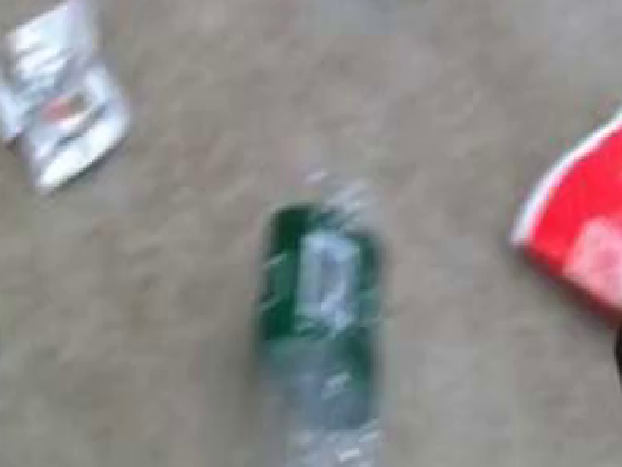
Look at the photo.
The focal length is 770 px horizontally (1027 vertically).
Q: For this image, is pixel (354,80) less than 27 centimeters away from the camera? True or false?
A: False
Q: Is pixel (443,135) more remote from the camera than pixel (248,231)? True or false?
A: True
Q: I'd like the distance from the camera to pixel (552,299). I need it in centimetres.
A: 38.0 centimeters
Q: How far from the camera would you say pixel (416,51) is? I need it in centimetres.
A: 43.4 centimeters
Q: Depth to pixel (183,3), please. I need it in centimetres.
A: 40.8 centimeters
